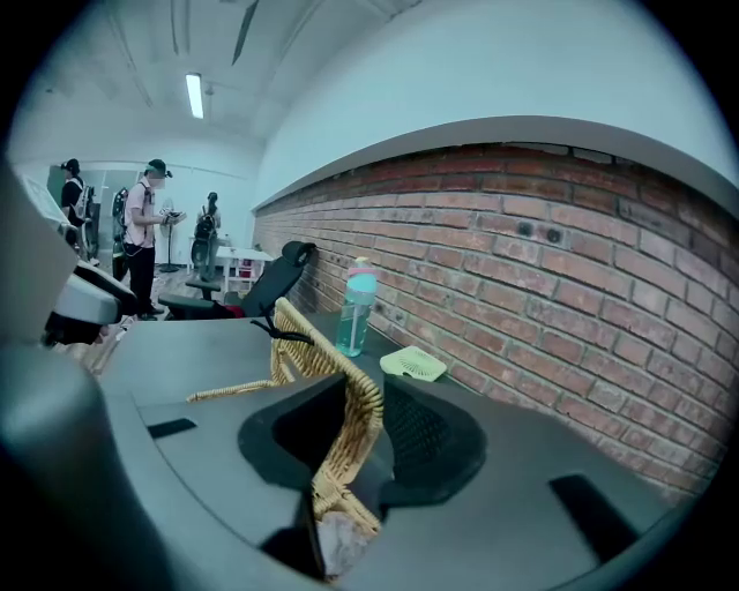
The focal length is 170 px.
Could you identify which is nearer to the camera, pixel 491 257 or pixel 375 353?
pixel 491 257

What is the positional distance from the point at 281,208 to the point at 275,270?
3.755 ft

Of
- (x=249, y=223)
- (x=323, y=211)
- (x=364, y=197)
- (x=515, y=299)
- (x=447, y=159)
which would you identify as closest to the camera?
(x=515, y=299)

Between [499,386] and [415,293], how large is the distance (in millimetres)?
369

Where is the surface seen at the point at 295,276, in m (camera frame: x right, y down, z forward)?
(-0.382, -0.077, 0.861)

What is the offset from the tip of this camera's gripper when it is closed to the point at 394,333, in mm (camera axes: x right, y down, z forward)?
(100, 100, 515)

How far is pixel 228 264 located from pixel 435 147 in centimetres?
192.0

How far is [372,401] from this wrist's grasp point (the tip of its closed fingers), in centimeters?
2.0

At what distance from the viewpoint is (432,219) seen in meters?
0.517

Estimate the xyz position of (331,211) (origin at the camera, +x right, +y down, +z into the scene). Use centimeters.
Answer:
(-21.4, -46.3, 94.9)

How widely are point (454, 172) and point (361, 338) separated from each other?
582 mm

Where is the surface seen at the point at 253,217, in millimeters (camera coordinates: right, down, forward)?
(-2578, -1651, 3311)

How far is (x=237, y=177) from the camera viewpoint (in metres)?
2.797

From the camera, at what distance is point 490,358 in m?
0.389

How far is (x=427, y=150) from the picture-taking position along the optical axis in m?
0.507

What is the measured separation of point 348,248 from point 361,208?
0.664 feet

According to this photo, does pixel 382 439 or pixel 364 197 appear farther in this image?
pixel 364 197

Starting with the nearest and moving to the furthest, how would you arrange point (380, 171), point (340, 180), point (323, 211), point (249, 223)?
1. point (380, 171)
2. point (340, 180)
3. point (323, 211)
4. point (249, 223)

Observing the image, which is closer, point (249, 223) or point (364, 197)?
point (364, 197)

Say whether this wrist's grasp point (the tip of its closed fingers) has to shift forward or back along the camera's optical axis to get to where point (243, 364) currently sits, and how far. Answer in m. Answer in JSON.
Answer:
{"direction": "forward", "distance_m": 0.228}

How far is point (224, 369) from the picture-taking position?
0.975 feet

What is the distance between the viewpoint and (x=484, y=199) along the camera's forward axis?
0.396 meters

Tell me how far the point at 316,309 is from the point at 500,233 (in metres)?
0.980

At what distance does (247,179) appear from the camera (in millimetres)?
2956

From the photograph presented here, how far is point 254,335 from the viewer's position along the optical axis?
0.452 meters

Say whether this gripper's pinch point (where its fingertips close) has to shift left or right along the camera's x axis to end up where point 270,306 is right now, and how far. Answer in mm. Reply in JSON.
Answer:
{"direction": "left", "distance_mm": 493}

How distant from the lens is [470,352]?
1.406 ft
